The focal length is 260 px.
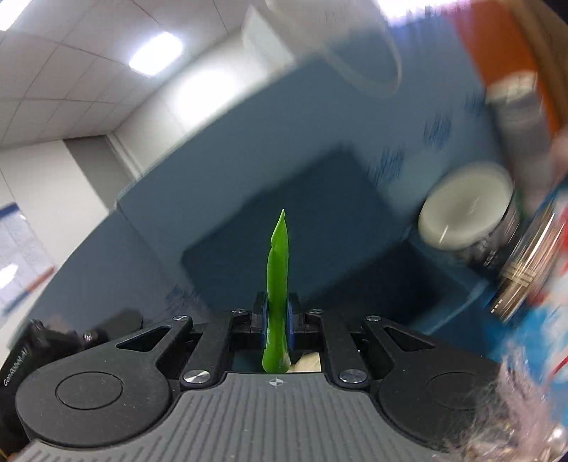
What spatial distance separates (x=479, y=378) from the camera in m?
0.04

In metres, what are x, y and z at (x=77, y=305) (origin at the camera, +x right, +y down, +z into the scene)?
(-0.284, 0.101, 0.298)

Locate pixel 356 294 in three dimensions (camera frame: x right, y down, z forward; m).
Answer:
(0.076, 0.054, 0.232)

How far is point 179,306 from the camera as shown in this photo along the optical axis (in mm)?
311

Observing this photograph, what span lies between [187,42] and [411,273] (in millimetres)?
3478

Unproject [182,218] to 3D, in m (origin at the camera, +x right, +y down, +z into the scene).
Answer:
(-0.090, -0.018, 0.252)

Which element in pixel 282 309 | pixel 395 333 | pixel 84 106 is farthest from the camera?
pixel 84 106

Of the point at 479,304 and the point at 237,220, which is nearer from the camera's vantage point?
the point at 479,304

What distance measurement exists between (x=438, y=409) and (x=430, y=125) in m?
0.29

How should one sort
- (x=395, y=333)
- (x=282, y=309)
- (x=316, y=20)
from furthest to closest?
(x=316, y=20), (x=282, y=309), (x=395, y=333)

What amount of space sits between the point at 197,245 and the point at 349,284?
0.15m

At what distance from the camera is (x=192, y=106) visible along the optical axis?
3305 millimetres

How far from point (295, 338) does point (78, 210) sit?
3.03 metres

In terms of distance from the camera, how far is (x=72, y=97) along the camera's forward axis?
5.911 feet

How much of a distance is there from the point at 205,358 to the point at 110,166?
3.97 meters

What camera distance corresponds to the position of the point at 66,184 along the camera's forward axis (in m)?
2.25

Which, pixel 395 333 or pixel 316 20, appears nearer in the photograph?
pixel 395 333

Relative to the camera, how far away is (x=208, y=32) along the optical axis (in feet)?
8.30

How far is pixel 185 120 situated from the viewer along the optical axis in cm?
336.9

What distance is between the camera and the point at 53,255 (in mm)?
1755

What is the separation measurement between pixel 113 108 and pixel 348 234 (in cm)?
369.8

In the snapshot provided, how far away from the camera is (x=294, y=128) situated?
23.3 centimetres
